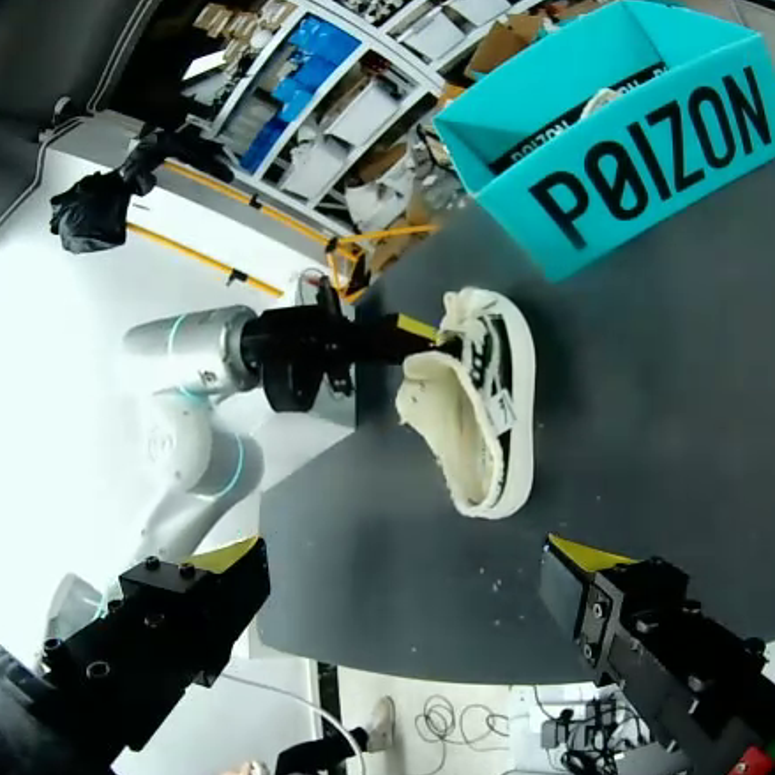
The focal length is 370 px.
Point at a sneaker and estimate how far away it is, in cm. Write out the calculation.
Position in the image: (449, 399)
Edges: (396, 401), (532, 404)
Size in the image = √((532 - 396)² + (404 - 401)²) = 136 px
True size ≈ 13.8 cm
Depth = focal length · true size / size in the image = 370 · 13.8 / 136 = 37.5 cm
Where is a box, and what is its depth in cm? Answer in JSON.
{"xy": [366, 105], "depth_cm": 151.9}
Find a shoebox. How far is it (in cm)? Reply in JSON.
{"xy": [571, 180], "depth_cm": 27.0}
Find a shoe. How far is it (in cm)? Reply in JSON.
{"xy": [382, 726], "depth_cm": 121.1}
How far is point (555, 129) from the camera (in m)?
0.416
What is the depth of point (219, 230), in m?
1.899
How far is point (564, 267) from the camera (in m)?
0.367
